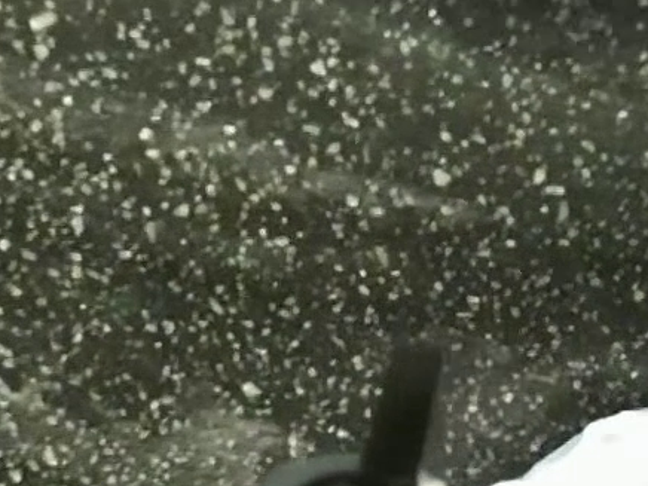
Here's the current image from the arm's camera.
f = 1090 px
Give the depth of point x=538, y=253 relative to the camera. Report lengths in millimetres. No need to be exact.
225mm
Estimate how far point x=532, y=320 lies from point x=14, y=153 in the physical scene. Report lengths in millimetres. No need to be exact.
112mm
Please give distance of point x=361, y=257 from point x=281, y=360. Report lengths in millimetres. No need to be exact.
32mm
